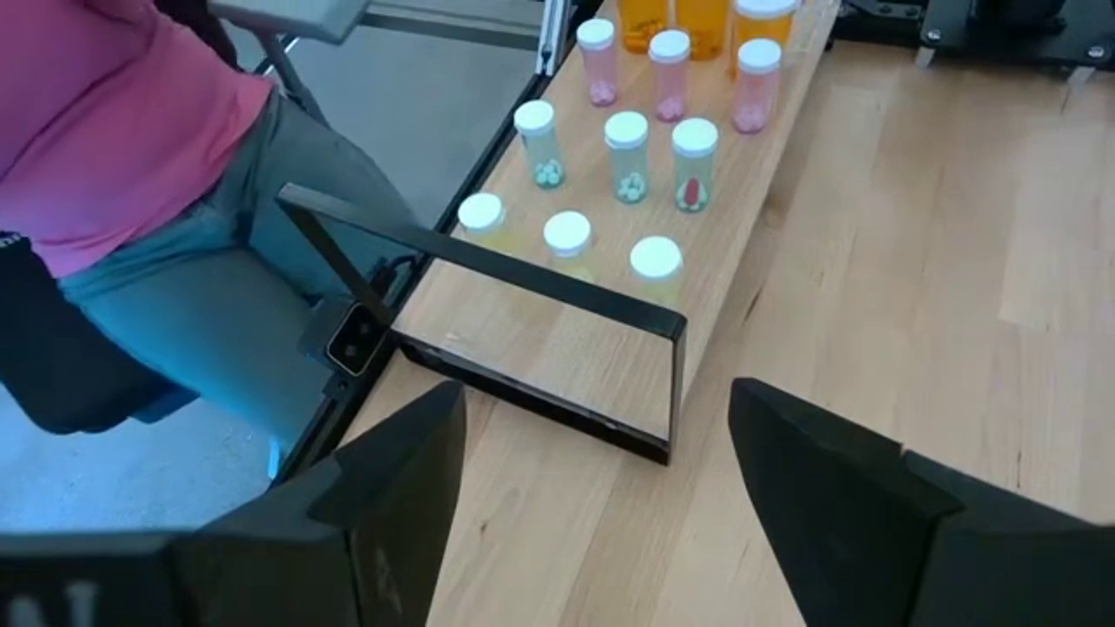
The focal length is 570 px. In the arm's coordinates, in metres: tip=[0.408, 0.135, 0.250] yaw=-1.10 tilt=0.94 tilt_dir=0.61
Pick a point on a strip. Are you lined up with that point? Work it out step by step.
Strip: at (523, 277)
Where the gripper would land if lowered straight down: (659, 581)
Gap right in the picture ≈ -0.038 m
Gap up in the picture ≈ 0.087 m
Picture right, in the arm's axes = (cos(yaw), sin(yaw)) = (cos(-1.10), sin(-1.10)) = (0.454, -0.891)
Picture up, in the arm's axes = (-sin(yaw), cos(yaw)) = (0.891, 0.454)
Move = gap right × picture right + gap up × picture up = -0.038 × (0.454, -0.891) + 0.087 × (0.891, 0.454) = (0.060, 0.073) m
New position = tip + move = (0.408, 0.135) + (0.060, 0.073) = (0.468, 0.208) m
Distance to move = √(0.060² + 0.073²) = 0.094 m
Lined up (within 0.02 m)? 0.094 ≥ 0.02, so no
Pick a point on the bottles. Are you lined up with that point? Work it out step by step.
Bottles: at (624, 155)
Where the gripper would land if lowered straight down: (659, 581)
Gap right in the picture ≈ 0.004 m
Gap up in the picture ≈ 0.233 m
Picture right, in the arm's axes = (cos(yaw), sin(yaw)) = (cos(-1.10), sin(-1.10)) = (0.454, -0.891)
Picture up, in the arm's axes = (-sin(yaw), cos(yaw)) = (0.891, 0.454)
Move = gap right × picture right + gap up × picture up = 0.004 × (0.454, -0.891) + 0.233 × (0.891, 0.454) = (0.209, 0.102) m
New position = tip + move = (0.408, 0.135) + (0.209, 0.102) = (0.617, 0.237) m
Distance to move = √(0.209² + 0.102²) = 0.233 m
Lined up (within 0.02 m)? 0.233 ≥ 0.02, so no
